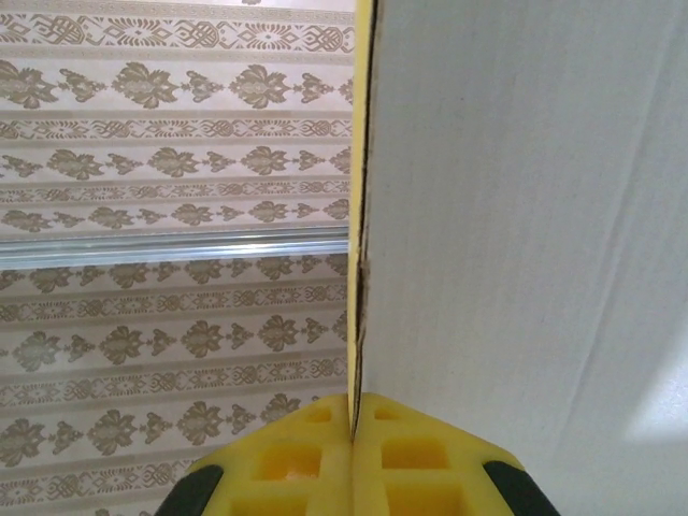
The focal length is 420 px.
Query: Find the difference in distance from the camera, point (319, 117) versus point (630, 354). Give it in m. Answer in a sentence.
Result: Point (319, 117) sits 0.464 m further back.
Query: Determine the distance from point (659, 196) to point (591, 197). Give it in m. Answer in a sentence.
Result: That's roughly 0.017 m.
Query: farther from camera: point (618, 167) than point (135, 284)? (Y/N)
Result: N
